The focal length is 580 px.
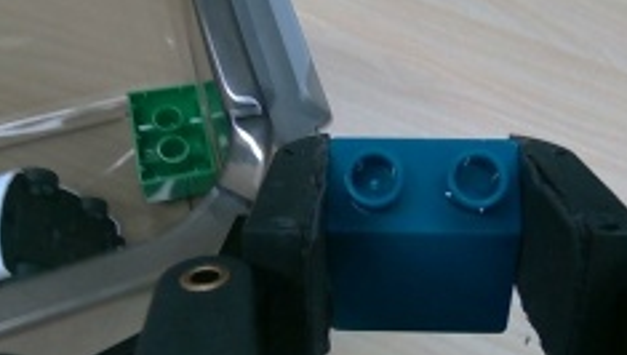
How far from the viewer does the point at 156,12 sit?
10.20 inches

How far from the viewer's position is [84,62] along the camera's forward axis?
0.281 metres

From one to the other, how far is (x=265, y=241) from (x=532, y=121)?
0.827ft

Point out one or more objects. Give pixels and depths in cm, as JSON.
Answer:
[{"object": "dark blue two-stud brick", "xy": [420, 225], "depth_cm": 8.9}, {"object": "green brick", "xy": [177, 142], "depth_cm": 25.9}]

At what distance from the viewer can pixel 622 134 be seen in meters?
0.288

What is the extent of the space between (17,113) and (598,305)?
0.294m

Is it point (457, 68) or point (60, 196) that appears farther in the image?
point (457, 68)

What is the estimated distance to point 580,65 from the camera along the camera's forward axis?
308mm

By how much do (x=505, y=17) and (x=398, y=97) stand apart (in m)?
0.088

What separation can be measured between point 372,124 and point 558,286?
22.2 cm

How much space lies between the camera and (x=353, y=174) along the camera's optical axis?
0.094 m

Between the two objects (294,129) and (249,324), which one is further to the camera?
(294,129)

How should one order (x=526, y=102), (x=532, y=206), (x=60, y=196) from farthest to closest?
(x=526, y=102), (x=60, y=196), (x=532, y=206)

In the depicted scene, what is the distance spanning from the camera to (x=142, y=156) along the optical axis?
0.257m

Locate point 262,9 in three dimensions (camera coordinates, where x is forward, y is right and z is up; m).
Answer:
(0.164, -0.014, 0.048)

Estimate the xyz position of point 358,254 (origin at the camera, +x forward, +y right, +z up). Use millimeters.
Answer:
(91, 7, -12)

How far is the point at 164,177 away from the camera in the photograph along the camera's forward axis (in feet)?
0.836

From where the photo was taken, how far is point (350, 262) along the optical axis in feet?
0.302
